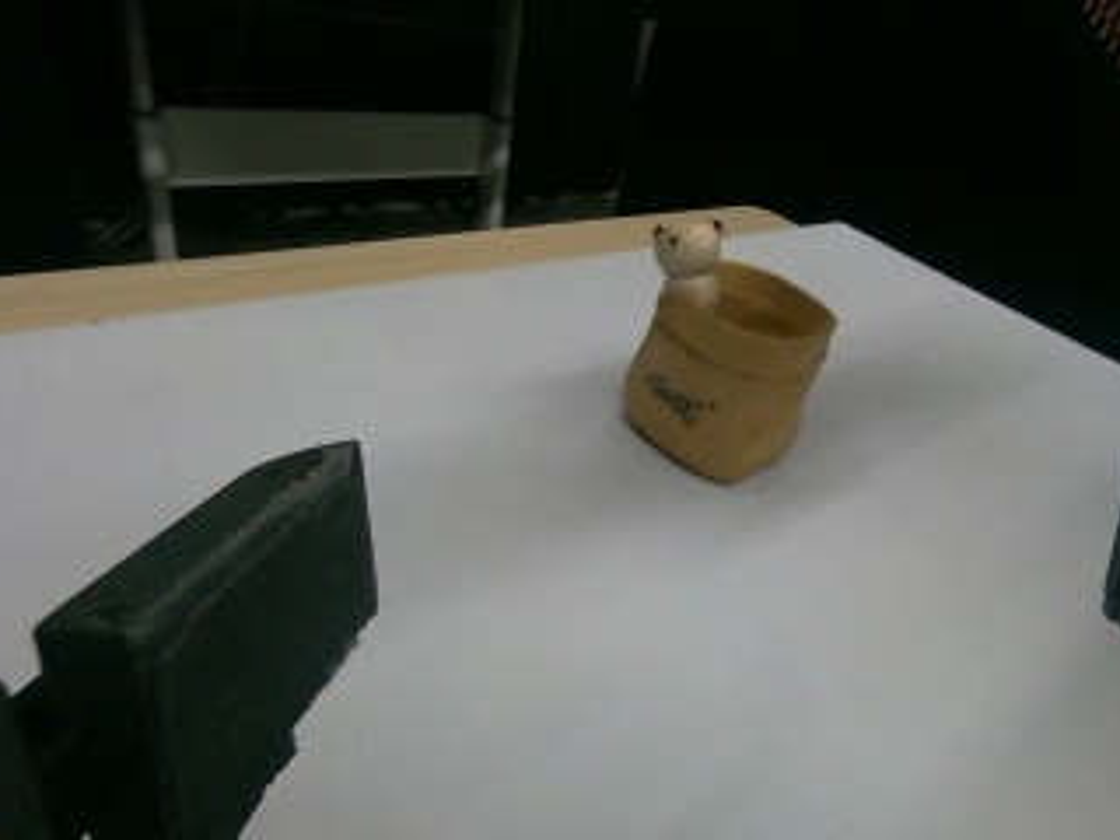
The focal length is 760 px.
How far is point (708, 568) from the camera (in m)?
0.297
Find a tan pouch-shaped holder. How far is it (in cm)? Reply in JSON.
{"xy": [726, 386], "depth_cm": 31.6}
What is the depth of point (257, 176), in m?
1.562
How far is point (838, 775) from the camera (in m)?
0.234
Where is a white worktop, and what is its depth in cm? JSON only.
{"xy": [509, 526], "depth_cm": 29.0}
